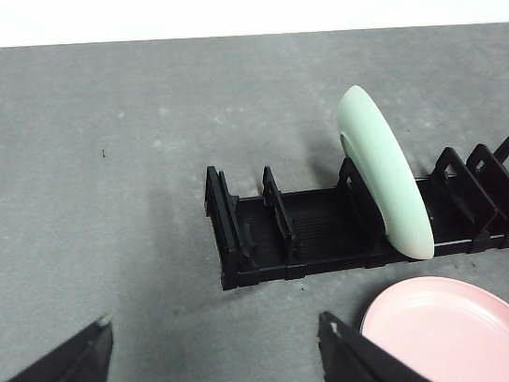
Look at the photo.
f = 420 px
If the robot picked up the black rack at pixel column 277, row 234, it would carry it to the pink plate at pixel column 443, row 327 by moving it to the right in the frame.
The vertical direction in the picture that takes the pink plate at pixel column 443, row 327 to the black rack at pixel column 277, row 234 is up.
